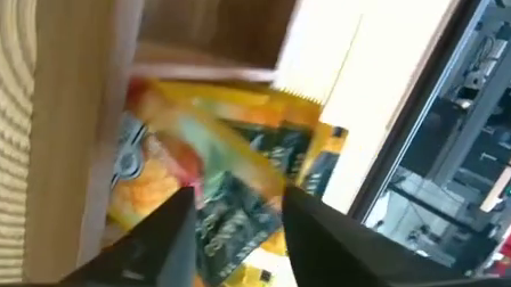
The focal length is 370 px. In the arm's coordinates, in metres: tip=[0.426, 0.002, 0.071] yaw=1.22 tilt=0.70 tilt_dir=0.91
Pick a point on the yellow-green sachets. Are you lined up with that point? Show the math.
Yellow-green sachets: at (242, 185)
Where the gripper would land if lowered straight down: (243, 204)
Offset right in the image: about 0.001 m
Offset up in the image: about 0.006 m
Image right, in the arm's axes = (cos(yaw), sin(yaw)) = (cos(1.22), sin(1.22)) = (0.344, 0.939)
Image up, in the arm's axes = (-sin(yaw), cos(yaw)) = (-0.939, 0.344)
Move = offset right * image right + offset up * image up = 0.001 * (0.344, 0.939) + 0.006 * (-0.939, 0.344) = (-0.005, 0.003) m
Target = tip + move = (0.426, 0.002) + (-0.005, 0.003) = (0.421, 0.005) m
Length of the move = sqrt((-0.005)^2 + 0.003^2) = 0.006 m
Lined up (within 0.02 m)? 0.006 < 0.02, so yes
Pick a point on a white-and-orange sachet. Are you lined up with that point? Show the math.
White-and-orange sachet: at (147, 173)
Where the gripper would land if lowered straight down: (243, 204)
Offset right in the image: about -0.017 m
Offset up in the image: about 0.005 m
Image right, in the arm's axes = (cos(yaw), sin(yaw)) = (cos(1.22), sin(1.22)) = (0.344, 0.939)
Image up, in the arm's axes = (-sin(yaw), cos(yaw)) = (-0.939, 0.344)
Move = offset right * image right + offset up * image up = -0.017 * (0.344, 0.939) + 0.005 * (-0.939, 0.344) = (-0.011, -0.014) m
Target = tip + move = (0.426, 0.002) + (-0.011, -0.014) = (0.415, -0.012) m
Length of the move = sqrt((-0.011)^2 + (-0.014)^2) = 0.018 m
Lined up (within 0.02 m)? 0.018 < 0.02, so yes
